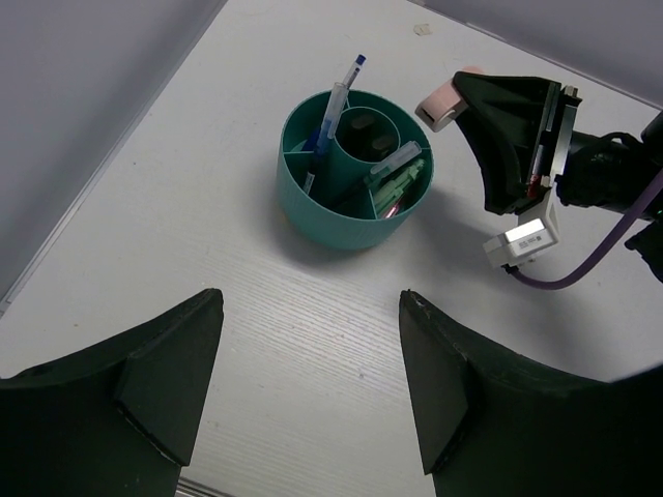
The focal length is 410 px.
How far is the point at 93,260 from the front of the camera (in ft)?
1.281

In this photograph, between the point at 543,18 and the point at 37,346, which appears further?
the point at 543,18

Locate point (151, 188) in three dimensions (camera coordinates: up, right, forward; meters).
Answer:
(0.067, -0.182, 0.430)

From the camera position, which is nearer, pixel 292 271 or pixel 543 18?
pixel 292 271

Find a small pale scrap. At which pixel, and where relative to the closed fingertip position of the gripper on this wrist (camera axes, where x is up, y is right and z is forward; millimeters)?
(422,29), offset (353, 154, 459)

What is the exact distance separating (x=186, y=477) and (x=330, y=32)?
1.849ft

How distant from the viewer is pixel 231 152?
0.464m

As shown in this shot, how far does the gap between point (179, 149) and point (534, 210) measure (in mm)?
365

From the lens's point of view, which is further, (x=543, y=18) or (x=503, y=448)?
(x=543, y=18)

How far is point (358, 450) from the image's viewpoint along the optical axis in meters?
0.371

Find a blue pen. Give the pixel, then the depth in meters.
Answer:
(337, 104), 0.327 meters

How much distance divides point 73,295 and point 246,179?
0.206 meters

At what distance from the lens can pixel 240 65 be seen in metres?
0.515

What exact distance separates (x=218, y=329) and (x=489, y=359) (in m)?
0.095

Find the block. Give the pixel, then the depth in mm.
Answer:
(445, 104), 354 mm

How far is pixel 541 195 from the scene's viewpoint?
32.7cm

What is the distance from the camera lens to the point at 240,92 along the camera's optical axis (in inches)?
19.66

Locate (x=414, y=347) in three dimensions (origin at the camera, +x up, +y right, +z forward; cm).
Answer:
(-2.8, 2.7, 12.1)

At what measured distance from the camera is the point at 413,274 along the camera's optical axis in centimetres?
44.9

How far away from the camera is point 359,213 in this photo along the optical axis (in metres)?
0.376
